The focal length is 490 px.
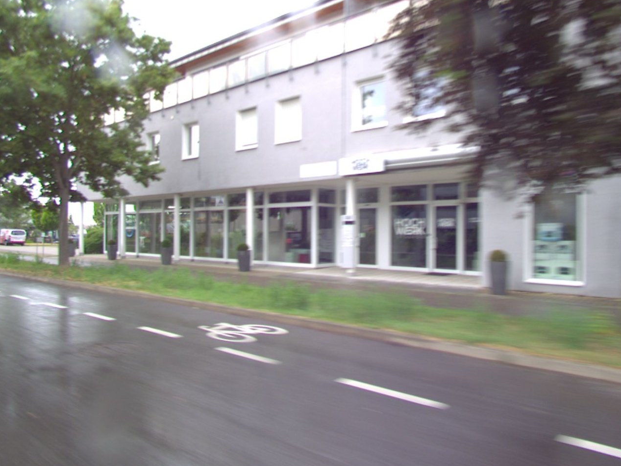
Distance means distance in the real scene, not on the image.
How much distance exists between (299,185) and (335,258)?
10.6 ft

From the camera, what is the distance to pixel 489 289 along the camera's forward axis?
12.2m

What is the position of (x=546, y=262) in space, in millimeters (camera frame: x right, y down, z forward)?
(5616, 684, 11493)

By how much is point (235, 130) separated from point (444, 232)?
8.89 m

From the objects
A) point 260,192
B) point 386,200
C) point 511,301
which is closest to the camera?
point 511,301

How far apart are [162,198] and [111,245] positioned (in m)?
9.04

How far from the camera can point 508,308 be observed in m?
9.76

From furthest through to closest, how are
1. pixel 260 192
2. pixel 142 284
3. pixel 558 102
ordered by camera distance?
pixel 260 192 > pixel 142 284 > pixel 558 102

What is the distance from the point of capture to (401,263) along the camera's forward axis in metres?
17.6

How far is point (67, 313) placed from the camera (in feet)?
57.1

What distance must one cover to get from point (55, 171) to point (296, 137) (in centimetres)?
839

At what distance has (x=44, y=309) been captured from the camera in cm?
1001

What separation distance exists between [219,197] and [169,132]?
3818mm

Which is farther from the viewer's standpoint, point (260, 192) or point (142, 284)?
point (260, 192)

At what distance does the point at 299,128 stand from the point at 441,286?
7.29 m

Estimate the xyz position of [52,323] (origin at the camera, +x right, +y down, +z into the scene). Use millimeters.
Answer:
(-7677, 2605, 14813)

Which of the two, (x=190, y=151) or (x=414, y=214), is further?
(x=190, y=151)

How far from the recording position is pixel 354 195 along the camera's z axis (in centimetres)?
1795

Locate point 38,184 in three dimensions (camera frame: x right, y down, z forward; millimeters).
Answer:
(-10611, -1846, 19334)

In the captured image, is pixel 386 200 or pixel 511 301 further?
pixel 386 200

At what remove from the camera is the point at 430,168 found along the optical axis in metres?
13.3

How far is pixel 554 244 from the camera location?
448 inches

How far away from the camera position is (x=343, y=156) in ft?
50.6
